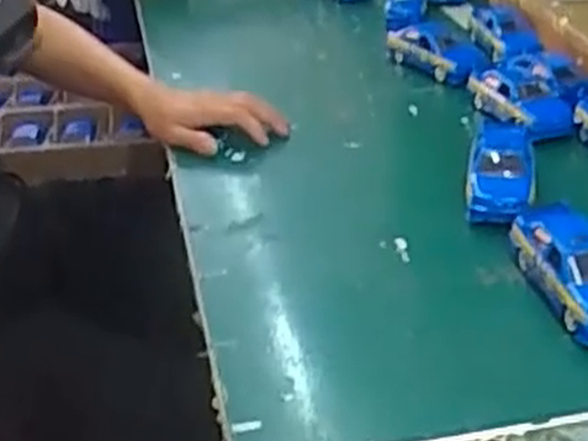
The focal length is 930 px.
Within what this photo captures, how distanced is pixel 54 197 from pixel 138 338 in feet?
0.74

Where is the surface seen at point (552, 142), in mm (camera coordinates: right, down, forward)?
(247, -75, 880)

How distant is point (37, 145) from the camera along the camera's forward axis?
1.32 metres

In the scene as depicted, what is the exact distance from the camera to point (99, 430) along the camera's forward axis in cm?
90.1

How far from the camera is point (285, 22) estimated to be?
4.463 feet

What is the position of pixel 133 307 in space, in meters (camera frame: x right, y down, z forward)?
(-0.168, 0.090, 0.983)

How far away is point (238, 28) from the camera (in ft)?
4.74

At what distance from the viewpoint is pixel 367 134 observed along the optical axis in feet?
2.96

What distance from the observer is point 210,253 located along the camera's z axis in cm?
73.5

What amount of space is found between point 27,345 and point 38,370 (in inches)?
1.13

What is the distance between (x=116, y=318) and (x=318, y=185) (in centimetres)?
29.0

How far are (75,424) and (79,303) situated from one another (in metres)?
0.14

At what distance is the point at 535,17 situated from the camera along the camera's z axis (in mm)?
1069

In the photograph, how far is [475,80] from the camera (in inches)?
37.47

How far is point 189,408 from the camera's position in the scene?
0.91 meters

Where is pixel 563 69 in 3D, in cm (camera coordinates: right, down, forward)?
(27.8, -15.6, 94.6)
